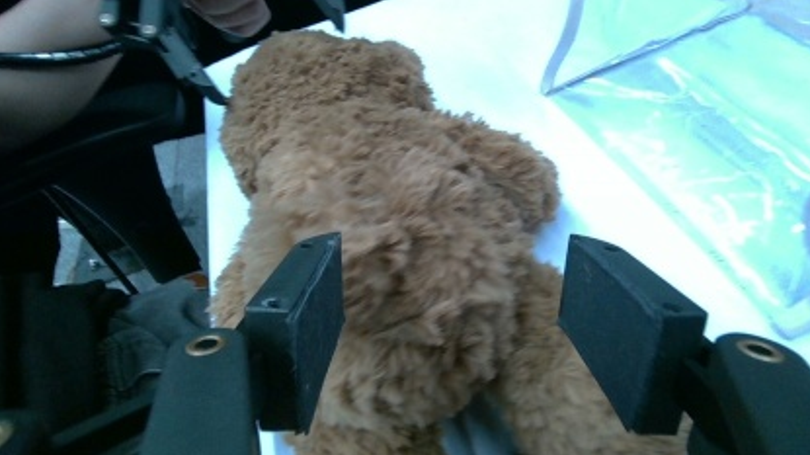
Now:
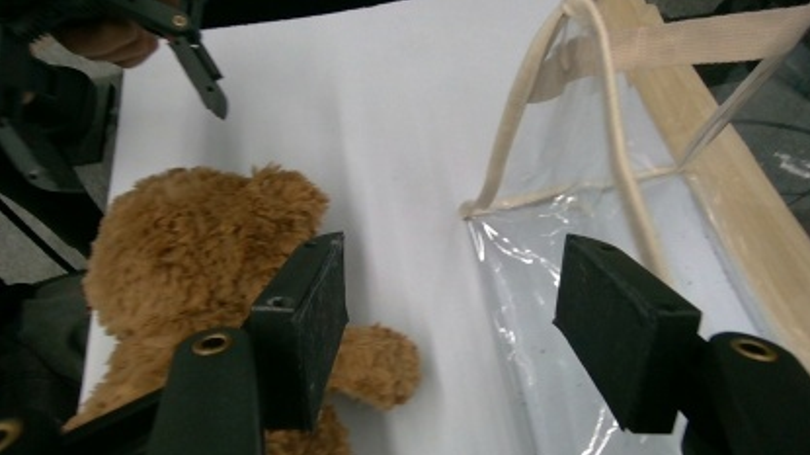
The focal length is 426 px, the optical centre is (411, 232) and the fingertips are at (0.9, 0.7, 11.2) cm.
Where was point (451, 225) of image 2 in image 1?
[535, 99]
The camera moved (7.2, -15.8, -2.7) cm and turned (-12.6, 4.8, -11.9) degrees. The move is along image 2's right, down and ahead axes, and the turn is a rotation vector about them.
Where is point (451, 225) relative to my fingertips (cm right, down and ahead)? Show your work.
In image 1: (535, 99)
Lens distortion: small
With the camera's turn undone = (535, 99) rotated by (12.6, -4.8, 11.9) degrees = (543, 20)
Shift in y = 20 - 225 = -205 px
Pixels from centre = 20 - 232 = -212 px
Depth = (focal length * move down - pixels from centre * move ahead) / shift = (426 * (-15.8) - (-212) * (-2.7)) / (-205) = (-6730.8 - 572.4) / (-205) = -7303.2 / (-205) = 35.6 cm
Right of the camera = (x - centre x) * depth / focal length = (451 - 411) * 35.6 / 426 = 3.3 cm
Down from the camera = (y - centre y) * depth / focal length = (225 - 232) * 35.6 / 426 = -0.6 cm
From the fingertips = (right, down, depth) - fingertips = (3.3, -0.6, 35.6) - (0.9, 0.7, 11.2) = (2.4, -1.3, 24.4) cm
Would the fingertips close on that exact spot? no
